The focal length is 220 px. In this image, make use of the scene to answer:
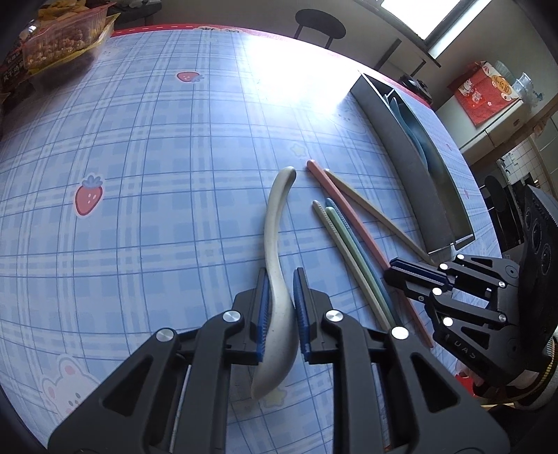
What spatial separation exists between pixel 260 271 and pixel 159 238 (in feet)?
0.210

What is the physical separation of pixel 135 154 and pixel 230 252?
102 mm

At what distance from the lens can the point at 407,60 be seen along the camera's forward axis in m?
1.011

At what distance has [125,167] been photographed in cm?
12.0

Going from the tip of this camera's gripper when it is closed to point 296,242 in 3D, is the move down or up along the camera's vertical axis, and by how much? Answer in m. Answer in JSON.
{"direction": "up", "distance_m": 0.022}

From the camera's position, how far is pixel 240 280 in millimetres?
124

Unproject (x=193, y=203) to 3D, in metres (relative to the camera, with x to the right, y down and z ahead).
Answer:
(-0.056, -0.013, 0.131)

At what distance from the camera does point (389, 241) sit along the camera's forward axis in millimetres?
183

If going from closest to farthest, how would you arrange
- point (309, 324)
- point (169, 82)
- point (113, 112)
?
point (309, 324), point (113, 112), point (169, 82)

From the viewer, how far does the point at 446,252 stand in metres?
0.221

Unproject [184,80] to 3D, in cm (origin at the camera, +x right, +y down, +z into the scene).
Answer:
(-9.9, -14.9, 17.1)

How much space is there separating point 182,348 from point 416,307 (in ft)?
0.659

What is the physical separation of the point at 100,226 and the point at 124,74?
7.41 inches

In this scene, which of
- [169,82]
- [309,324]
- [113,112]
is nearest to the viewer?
[309,324]

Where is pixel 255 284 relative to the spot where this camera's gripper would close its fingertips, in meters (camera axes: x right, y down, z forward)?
(-0.015, 0.002, -0.004)

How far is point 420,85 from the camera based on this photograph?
953 mm

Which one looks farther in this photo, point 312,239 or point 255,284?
point 312,239

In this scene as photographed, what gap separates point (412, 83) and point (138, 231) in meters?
1.511

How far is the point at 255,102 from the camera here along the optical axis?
19.1cm

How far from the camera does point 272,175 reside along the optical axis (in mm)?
162

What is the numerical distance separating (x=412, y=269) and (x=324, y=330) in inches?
4.69

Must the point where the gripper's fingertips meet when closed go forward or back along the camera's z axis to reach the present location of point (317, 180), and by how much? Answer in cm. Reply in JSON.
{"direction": "forward", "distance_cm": 4.6}

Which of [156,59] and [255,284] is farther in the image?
[156,59]

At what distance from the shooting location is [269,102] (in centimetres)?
19.7

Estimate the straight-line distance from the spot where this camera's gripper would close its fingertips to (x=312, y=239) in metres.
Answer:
0.041

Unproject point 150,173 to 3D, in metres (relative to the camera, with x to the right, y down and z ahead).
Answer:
(-0.089, -0.035, 0.126)
